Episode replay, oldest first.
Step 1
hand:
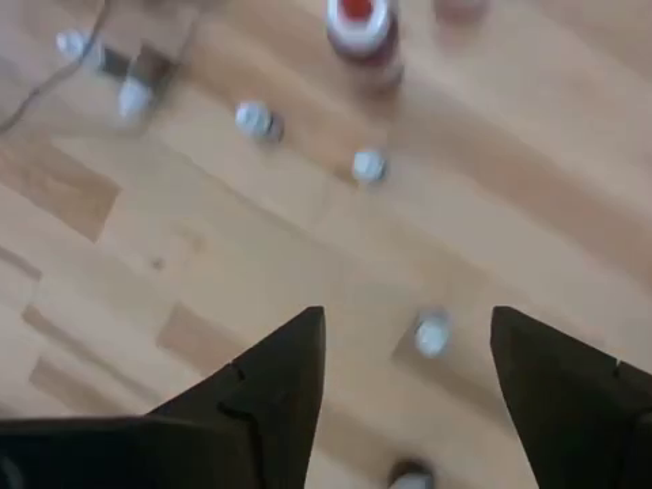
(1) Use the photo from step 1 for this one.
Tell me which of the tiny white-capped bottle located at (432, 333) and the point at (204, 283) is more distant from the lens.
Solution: point at (204, 283)
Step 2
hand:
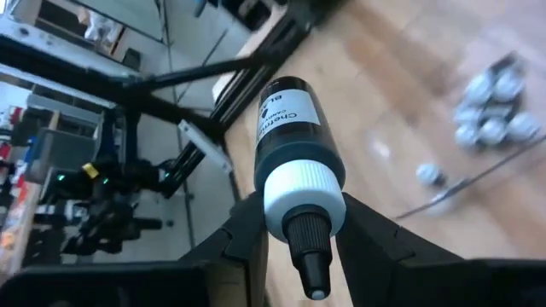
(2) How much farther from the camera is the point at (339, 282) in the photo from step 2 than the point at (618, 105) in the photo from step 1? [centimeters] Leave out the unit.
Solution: 10.2
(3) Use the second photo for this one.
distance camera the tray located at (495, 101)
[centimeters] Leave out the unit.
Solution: 28.5
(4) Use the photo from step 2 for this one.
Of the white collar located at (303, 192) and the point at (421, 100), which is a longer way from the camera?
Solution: point at (421, 100)
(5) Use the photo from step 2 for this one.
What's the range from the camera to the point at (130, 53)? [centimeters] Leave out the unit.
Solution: 423.2
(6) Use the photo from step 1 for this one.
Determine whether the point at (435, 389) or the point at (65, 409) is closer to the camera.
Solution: point at (435, 389)
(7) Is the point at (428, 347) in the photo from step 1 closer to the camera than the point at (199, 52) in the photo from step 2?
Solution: Yes
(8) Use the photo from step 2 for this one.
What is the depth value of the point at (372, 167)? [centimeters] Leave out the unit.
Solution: 37.0
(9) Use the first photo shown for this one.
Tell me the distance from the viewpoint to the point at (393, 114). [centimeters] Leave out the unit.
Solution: 28.8
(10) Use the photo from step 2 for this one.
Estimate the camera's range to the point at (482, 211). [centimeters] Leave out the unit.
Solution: 27.4
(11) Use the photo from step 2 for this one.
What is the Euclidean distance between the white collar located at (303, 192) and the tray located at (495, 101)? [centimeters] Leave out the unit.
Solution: 30.7
